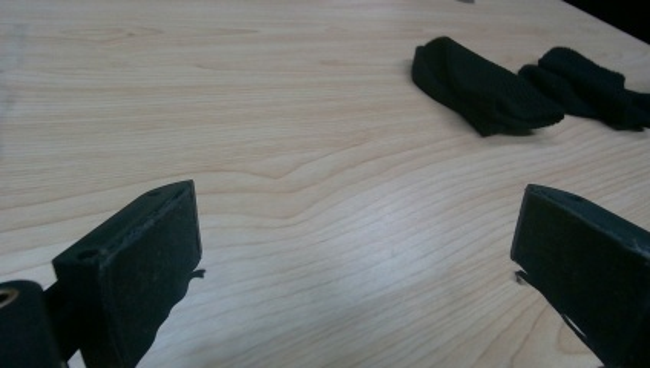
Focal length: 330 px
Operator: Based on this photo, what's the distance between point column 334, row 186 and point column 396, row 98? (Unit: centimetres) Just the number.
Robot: 10.6
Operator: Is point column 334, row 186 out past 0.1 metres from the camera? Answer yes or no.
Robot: yes
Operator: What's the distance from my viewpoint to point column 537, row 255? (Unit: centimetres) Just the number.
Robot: 8.3
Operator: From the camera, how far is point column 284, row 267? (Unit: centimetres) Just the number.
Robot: 13.6
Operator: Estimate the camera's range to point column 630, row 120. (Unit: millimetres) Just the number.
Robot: 275
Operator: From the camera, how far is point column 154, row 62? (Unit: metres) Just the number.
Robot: 0.218
